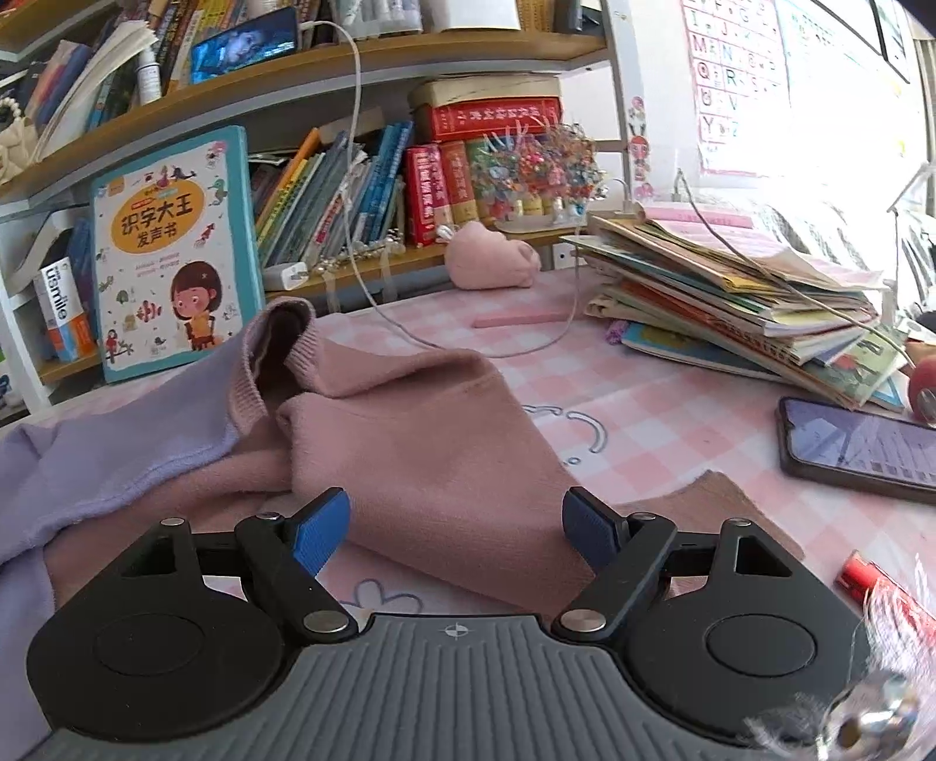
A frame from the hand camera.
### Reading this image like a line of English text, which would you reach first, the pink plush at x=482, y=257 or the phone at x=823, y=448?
the pink plush

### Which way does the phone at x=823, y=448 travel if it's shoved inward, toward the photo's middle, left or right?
left

